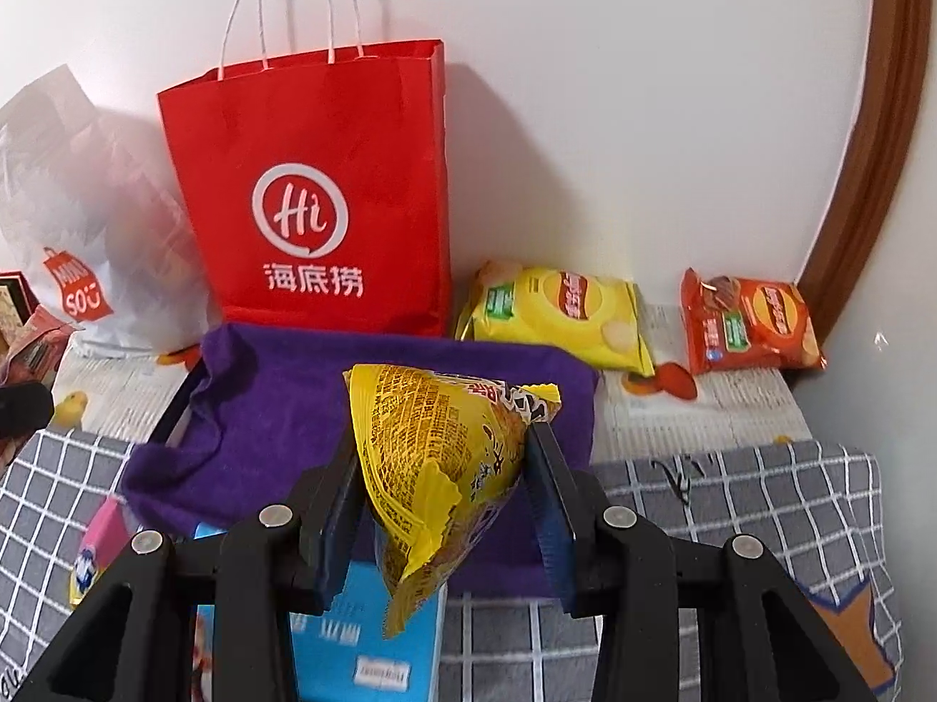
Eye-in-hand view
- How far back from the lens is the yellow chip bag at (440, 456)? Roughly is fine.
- 8cm
